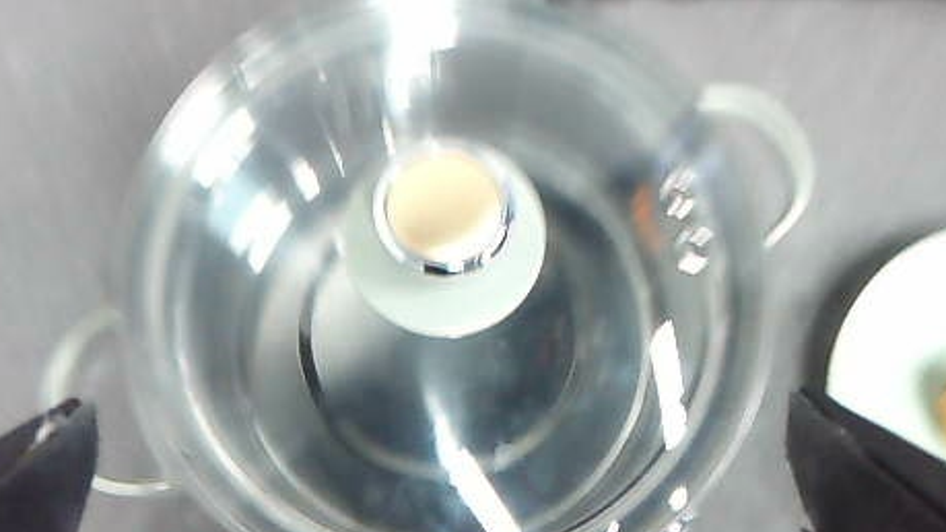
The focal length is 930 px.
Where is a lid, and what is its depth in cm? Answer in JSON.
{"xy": [444, 246], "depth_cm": 30.1}
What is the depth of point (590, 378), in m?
0.45
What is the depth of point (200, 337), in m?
0.36
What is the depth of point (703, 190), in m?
0.37
